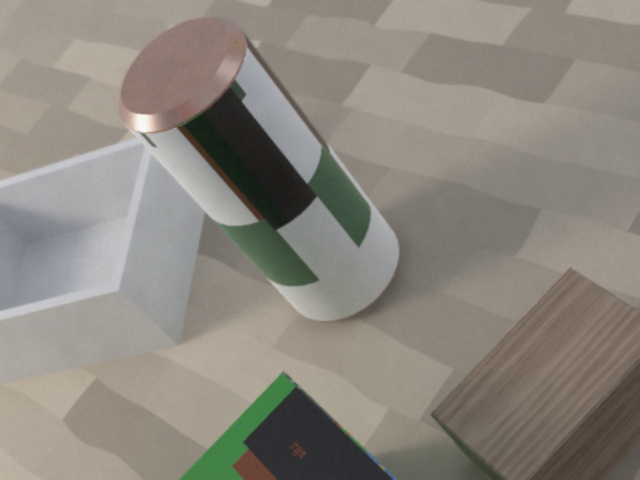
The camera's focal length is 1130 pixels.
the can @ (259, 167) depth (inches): 15.8
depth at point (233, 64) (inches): 15.1
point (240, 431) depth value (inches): 14.7
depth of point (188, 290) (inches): 20.8
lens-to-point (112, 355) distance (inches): 20.6
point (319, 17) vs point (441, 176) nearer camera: point (441, 176)
